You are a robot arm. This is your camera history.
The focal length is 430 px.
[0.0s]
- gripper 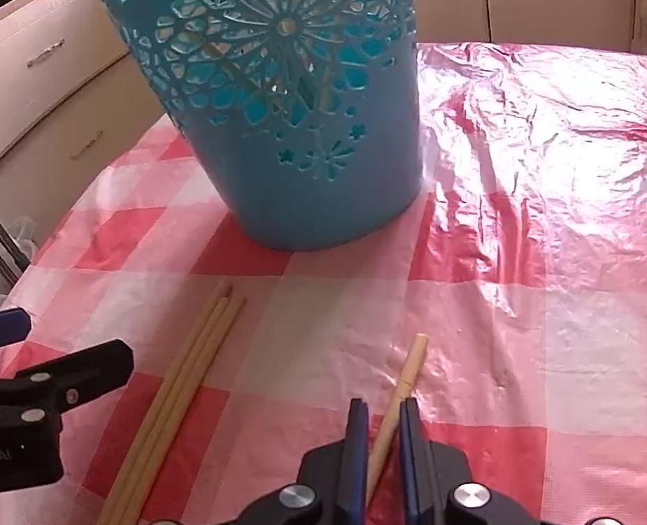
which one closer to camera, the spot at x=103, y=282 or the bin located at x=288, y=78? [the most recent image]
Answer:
bin located at x=288, y=78
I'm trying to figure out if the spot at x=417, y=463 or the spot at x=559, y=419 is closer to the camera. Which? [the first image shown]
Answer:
spot at x=417, y=463
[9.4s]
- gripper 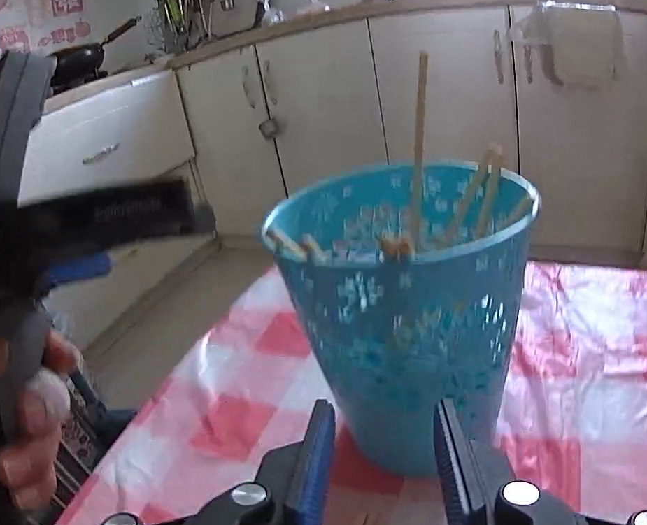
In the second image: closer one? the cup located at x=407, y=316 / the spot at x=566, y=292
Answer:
cup located at x=407, y=316
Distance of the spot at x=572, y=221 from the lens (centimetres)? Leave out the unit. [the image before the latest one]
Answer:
16.7
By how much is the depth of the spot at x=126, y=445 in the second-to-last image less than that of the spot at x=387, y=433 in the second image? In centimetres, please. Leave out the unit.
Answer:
7.2
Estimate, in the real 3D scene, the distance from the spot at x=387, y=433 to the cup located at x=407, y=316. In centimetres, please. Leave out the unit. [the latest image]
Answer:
9.0
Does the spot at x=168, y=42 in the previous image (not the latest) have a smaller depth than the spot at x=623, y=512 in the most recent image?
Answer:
Yes
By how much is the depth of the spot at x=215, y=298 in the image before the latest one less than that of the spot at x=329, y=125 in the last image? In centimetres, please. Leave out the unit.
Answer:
108.3
